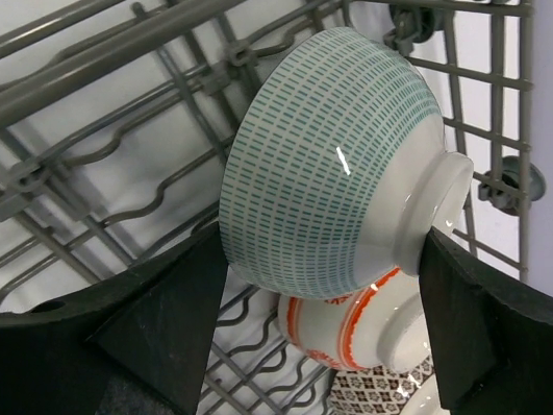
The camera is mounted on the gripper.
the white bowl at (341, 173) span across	66 millimeters
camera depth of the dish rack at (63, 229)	157 millimeters
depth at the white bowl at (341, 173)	122 millimeters
